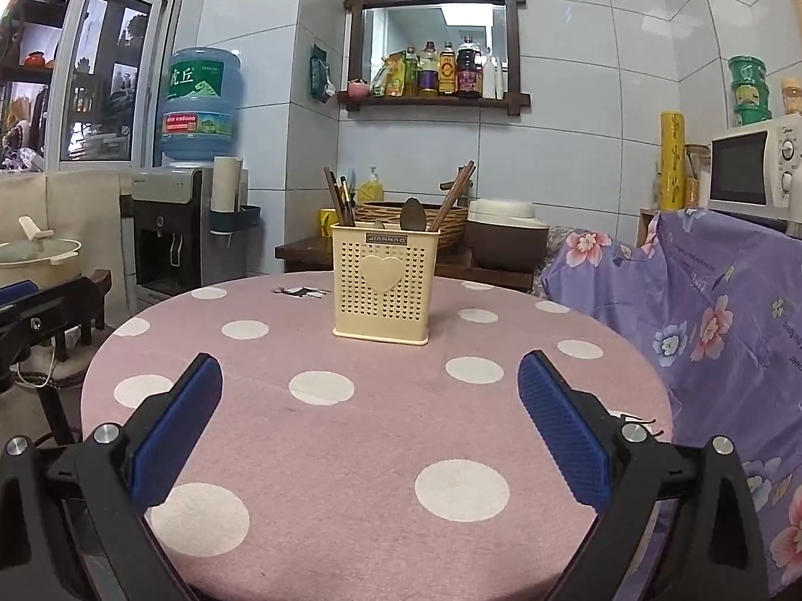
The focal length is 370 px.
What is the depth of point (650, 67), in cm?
106.2
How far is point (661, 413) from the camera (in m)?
0.281
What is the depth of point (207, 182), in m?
1.040
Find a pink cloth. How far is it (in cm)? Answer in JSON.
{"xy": [340, 547], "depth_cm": 17.4}
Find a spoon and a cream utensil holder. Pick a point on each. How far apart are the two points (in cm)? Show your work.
Spoon: at (414, 215), depth ≈ 49.4 cm
Cream utensil holder: at (384, 266), depth ≈ 48.1 cm
Offset across the image ≈ 7.9 cm
Depth offset = 49.4 − 48.1 = 1.3 cm
Straight-line distance = √(offset across the image² + depth offset²) = √(7.9² + 1.3²) = 8.0 cm
